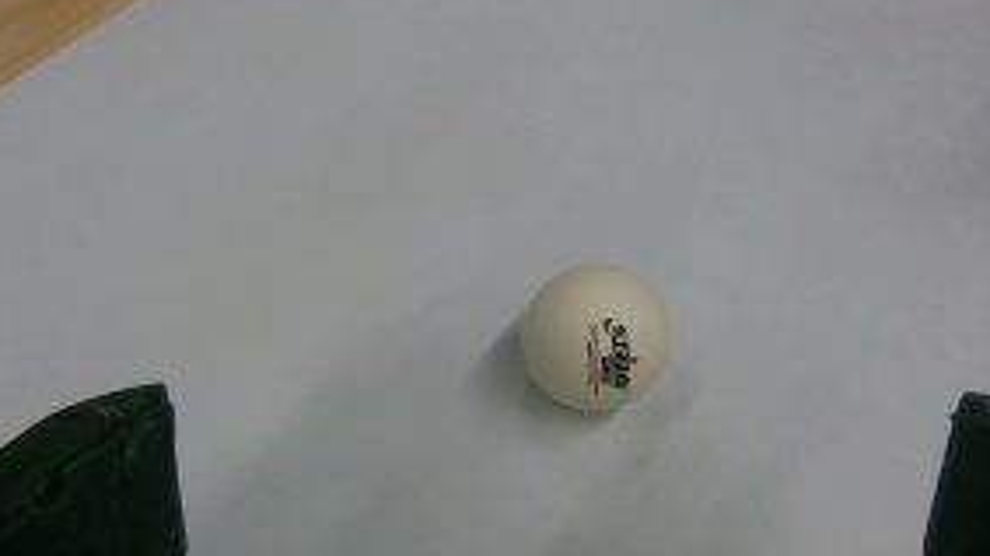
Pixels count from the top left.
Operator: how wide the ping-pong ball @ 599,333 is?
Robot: 39 mm, roughly.
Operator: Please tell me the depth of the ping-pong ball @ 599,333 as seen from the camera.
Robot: Its depth is about 190 mm.
